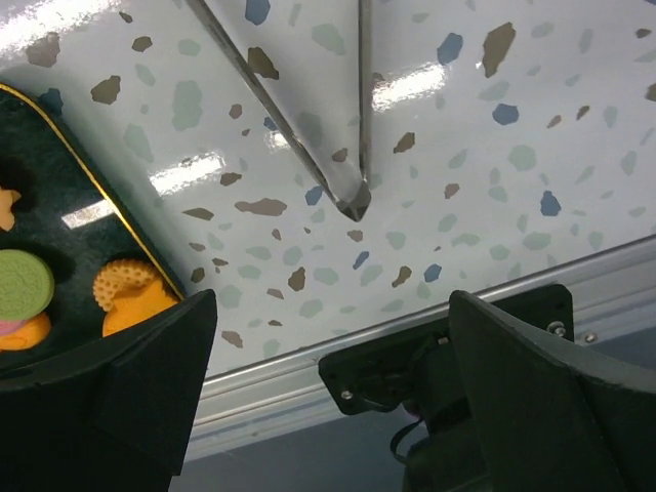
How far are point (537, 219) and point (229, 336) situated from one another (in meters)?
0.237

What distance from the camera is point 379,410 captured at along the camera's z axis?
0.350m

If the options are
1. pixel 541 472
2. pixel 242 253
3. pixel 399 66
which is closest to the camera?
pixel 541 472

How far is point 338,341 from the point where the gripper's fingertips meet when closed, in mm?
176

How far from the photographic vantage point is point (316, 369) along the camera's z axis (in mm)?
332

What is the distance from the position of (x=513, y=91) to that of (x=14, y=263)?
1.017 ft

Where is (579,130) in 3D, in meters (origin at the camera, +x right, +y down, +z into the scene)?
(0.146, -0.073, 0.240)

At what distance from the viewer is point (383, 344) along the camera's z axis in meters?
0.316

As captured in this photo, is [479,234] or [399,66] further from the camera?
[479,234]

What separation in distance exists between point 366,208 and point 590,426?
199mm

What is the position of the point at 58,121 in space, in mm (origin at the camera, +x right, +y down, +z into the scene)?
(-142, -67, 205)

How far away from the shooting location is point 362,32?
0.203 meters

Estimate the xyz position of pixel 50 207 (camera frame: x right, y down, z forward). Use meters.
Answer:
(-0.170, -0.027, 0.237)

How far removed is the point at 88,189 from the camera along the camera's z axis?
0.233m

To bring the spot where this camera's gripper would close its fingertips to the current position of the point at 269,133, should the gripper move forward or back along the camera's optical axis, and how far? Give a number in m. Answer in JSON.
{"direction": "forward", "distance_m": 0.078}

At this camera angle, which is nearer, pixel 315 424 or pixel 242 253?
pixel 242 253

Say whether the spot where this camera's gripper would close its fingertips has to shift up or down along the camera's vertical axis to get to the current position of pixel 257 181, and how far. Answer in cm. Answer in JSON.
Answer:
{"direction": "up", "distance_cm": 6.0}

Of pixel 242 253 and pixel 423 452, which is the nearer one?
pixel 423 452

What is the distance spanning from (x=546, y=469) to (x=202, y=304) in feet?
0.347

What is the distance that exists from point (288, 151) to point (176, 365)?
0.499 feet

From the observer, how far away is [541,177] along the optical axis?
0.255 metres

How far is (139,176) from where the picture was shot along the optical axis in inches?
9.25

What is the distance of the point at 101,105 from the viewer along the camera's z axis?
0.212 meters

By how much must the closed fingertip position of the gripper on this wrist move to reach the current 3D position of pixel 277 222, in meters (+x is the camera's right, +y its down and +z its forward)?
(-0.036, -0.037, 0.109)

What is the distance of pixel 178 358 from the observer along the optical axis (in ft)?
0.372

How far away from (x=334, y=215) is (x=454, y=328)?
132 mm

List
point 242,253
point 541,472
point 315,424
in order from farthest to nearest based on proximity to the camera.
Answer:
point 315,424 → point 242,253 → point 541,472
